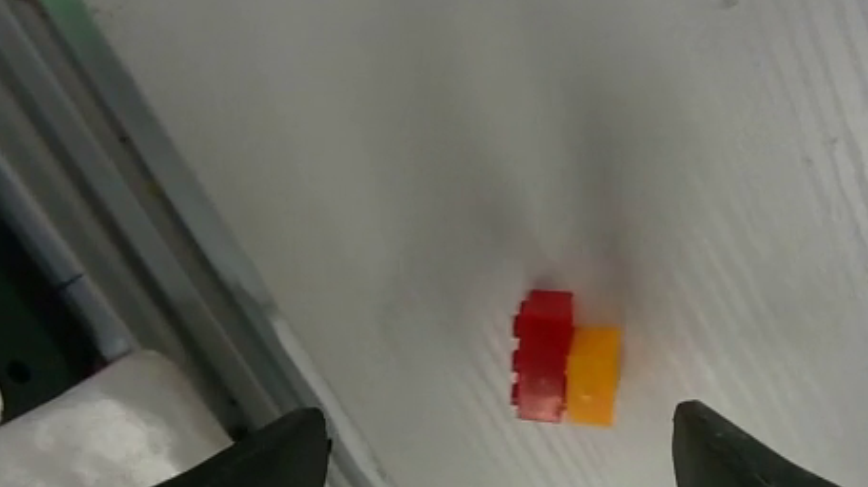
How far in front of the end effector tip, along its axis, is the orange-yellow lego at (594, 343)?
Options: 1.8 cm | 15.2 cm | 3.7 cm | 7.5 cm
1.8 cm

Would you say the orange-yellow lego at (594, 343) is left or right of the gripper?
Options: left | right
right

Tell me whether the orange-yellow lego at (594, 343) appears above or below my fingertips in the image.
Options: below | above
above

